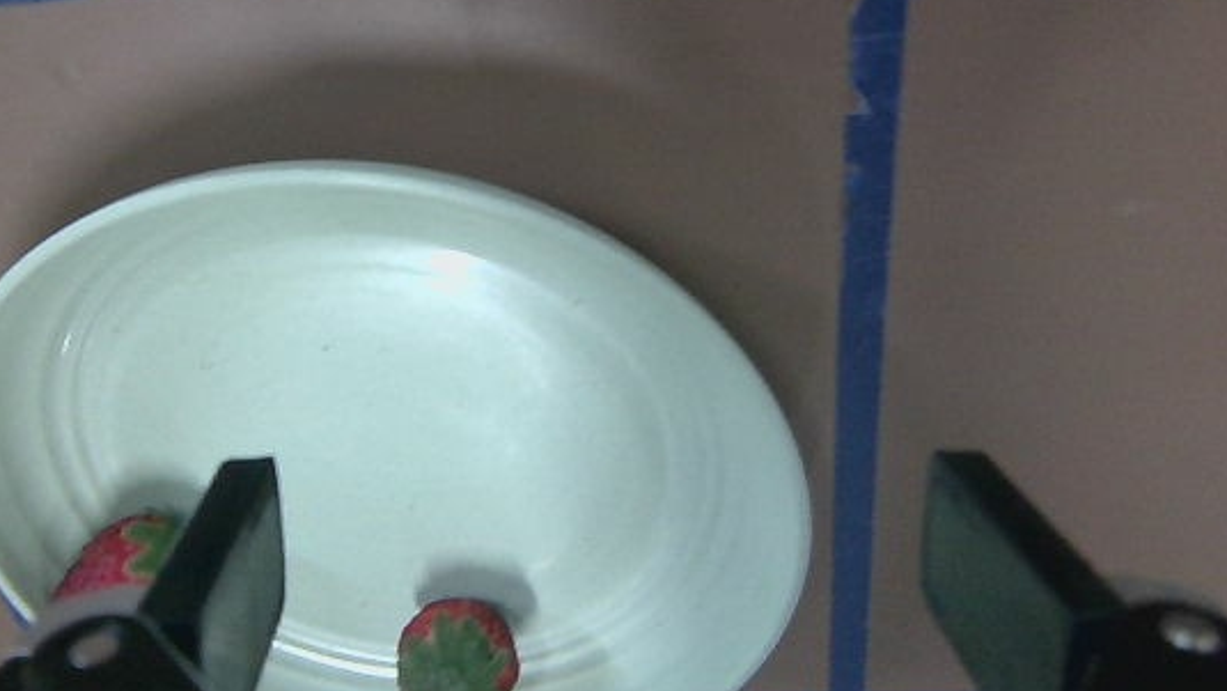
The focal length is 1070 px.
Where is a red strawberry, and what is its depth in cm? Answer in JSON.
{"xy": [455, 648], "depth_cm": 26.8}
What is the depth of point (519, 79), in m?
0.20
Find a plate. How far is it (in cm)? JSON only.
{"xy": [501, 416], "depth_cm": 24.4}
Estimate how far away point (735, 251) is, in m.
0.22
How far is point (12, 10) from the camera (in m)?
0.21
